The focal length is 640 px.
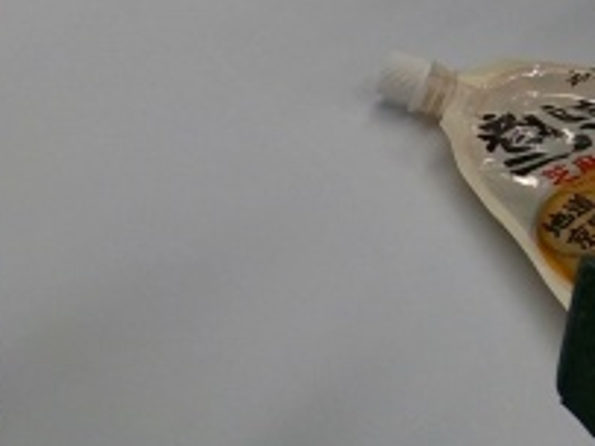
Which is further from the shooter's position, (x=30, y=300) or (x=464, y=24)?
(x=464, y=24)

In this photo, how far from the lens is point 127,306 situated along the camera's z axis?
0.194 m

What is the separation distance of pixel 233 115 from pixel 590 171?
0.129 metres

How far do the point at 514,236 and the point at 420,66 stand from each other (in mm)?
80

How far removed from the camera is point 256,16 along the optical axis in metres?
0.314

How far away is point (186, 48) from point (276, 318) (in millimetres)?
157

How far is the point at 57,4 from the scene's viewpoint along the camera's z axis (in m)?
0.326

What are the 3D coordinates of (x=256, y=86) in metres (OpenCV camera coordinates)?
(-0.018, -0.058, 0.273)

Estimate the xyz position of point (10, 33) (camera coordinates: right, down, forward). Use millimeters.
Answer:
(-145, -96, 307)

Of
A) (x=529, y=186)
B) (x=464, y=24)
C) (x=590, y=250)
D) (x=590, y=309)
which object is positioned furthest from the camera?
(x=464, y=24)

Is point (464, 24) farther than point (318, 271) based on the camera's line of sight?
Yes

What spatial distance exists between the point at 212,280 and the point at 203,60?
0.417 feet

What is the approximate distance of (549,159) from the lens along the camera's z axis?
0.223 metres

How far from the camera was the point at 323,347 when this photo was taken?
0.606 ft

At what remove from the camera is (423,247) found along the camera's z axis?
212 mm

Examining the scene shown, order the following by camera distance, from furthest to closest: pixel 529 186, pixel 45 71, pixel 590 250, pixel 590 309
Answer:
pixel 45 71 > pixel 529 186 > pixel 590 250 > pixel 590 309

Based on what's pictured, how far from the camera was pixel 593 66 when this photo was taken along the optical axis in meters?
0.281

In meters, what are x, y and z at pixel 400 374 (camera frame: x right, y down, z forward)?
(0.028, 0.042, 0.180)

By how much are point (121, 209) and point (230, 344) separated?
0.230 ft

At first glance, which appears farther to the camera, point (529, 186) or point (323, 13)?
point (323, 13)

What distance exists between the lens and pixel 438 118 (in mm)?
257

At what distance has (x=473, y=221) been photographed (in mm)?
220
